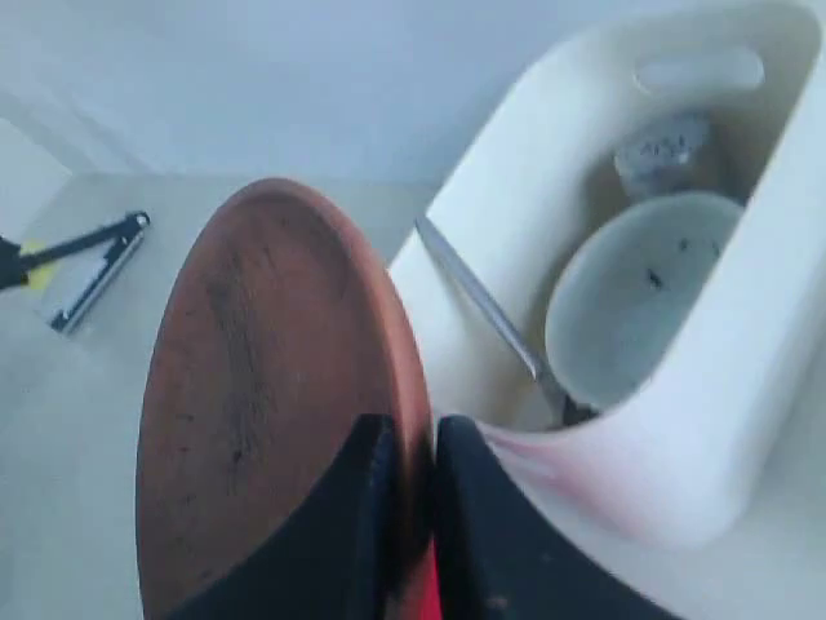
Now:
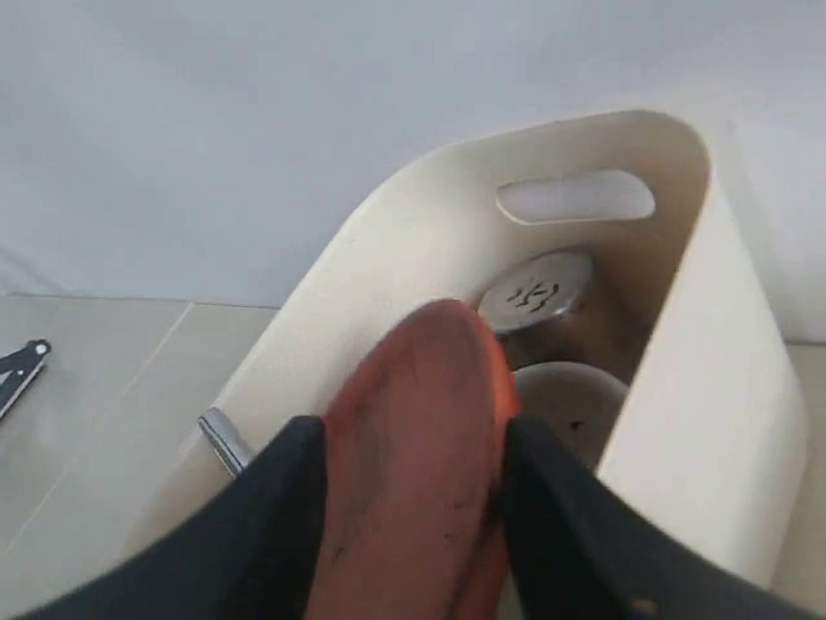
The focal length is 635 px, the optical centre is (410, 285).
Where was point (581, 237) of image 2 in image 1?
[697, 105]
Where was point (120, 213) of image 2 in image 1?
[249, 93]
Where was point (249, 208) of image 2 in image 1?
[387, 87]
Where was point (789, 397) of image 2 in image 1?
out of view
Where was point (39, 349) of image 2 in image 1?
[139, 219]
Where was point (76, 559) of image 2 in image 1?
hidden
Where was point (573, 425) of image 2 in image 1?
[682, 245]
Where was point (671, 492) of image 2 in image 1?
[776, 246]
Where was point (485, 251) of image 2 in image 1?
[613, 118]
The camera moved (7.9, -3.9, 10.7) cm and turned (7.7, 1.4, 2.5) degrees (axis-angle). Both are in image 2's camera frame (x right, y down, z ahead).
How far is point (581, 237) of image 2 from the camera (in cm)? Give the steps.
In image 1: (697, 105)
Lens distortion: small
Corrected for the turn = (697, 105) rotated by (-7.7, -1.4, -2.5) degrees = (665, 184)
Parallax in x = 665 - 581 = 84 px
Pixels from centre = 665 - 410 = 255 px
Depth = (focal length * move right - pixels from centre * move ahead) / parallax = (635 * 7.9 - 255 * 10.7) / 84 = (5016.5 - 2728.5) / 84 = 2288 / 84 = 27.2 cm
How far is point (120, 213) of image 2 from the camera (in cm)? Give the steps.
In image 1: (249, 93)
Lens distortion: small
Corrected for the turn = (249, 93) rotated by (-7.7, -1.4, -2.5) degrees = (231, 189)
Parallax in x = 231 - 120 = 111 px
Pixels from centre = 231 - 410 = -179 px
Depth = (focal length * move right - pixels from centre * move ahead) / parallax = (635 * 7.9 - (-179) * 10.7) / 111 = (5016.5 - (-1915.3)) / 111 = 6931.8 / 111 = 62.4 cm
